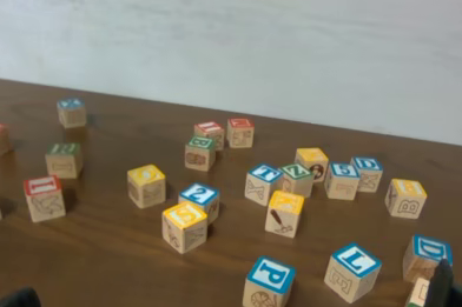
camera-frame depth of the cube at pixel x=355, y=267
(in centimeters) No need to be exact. 30 centimeters.
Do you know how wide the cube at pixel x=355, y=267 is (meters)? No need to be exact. 0.04 meters.
